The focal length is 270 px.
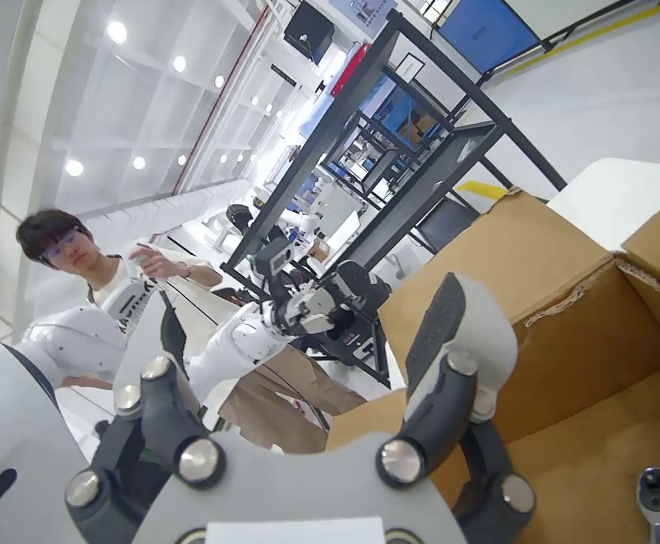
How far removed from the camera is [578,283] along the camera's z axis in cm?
23.1

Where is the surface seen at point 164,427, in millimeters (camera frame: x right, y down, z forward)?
(-40, 38, 63)

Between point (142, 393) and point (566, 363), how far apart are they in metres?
0.351

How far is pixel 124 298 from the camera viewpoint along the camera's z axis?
0.758 metres

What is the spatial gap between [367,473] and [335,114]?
0.687 metres

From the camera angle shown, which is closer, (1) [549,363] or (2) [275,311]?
(1) [549,363]

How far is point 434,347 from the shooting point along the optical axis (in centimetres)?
8.3

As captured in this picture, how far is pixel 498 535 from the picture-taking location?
5.8 cm

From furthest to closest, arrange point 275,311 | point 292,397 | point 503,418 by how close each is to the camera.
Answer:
1. point 292,397
2. point 275,311
3. point 503,418

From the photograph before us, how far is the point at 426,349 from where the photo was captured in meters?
0.087

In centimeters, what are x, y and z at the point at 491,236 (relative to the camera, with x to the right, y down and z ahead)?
(17.9, -3.7, 30.2)

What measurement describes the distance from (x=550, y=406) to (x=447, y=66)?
0.633 meters

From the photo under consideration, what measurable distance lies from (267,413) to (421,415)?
36.25 inches

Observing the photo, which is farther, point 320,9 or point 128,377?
point 320,9

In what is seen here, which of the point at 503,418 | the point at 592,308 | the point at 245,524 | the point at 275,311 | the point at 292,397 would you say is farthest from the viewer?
the point at 292,397

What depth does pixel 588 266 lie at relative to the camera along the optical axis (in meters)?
0.226

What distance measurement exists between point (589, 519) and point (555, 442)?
0.075 metres

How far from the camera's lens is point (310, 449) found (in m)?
0.909

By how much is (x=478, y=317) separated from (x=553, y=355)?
0.877 ft

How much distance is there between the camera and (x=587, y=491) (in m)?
0.244

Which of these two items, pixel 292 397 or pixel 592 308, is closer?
pixel 592 308

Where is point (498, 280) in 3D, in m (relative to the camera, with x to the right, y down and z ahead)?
(0.173, 0.011, 0.283)

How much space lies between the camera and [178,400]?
71 mm
